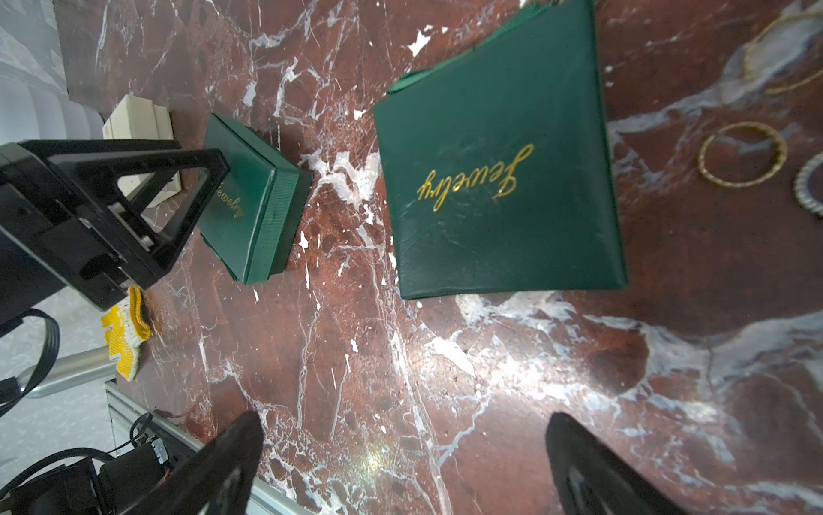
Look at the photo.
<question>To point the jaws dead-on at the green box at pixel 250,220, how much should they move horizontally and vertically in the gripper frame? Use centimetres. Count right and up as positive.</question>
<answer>(-10.4, 2.1)</answer>
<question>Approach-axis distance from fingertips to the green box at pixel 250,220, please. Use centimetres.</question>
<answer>12.3</answer>
